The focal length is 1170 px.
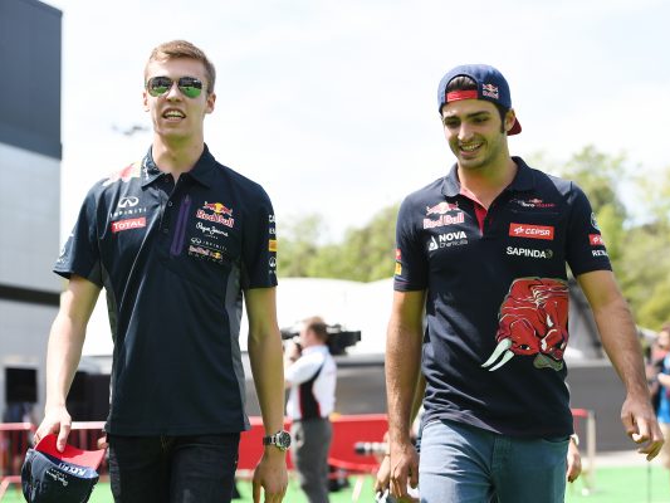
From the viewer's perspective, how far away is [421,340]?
181 inches

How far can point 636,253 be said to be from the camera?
7468 centimetres

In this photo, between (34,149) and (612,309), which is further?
(34,149)

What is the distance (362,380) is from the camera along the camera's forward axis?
2075cm

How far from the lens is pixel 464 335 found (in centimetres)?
429

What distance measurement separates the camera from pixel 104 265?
395 centimetres

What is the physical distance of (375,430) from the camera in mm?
17656

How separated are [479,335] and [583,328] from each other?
22538 mm

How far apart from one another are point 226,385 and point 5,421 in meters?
16.7

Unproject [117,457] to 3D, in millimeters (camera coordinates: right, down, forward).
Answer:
(-710, 671, 3817)

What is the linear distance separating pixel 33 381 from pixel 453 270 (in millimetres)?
18262

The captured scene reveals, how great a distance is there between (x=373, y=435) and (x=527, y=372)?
1355 cm

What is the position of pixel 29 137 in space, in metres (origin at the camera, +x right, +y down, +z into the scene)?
(-6.07, -2.26, 23.25)

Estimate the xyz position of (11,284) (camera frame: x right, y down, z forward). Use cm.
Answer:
(-635, 65, 2297)

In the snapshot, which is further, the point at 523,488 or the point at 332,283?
the point at 332,283

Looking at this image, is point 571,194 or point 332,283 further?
point 332,283

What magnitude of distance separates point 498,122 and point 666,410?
9156mm

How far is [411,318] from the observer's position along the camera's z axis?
4.56 meters

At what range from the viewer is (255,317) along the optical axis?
4.02 metres

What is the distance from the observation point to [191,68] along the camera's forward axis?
4035 mm

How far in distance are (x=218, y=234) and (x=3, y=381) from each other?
19027mm
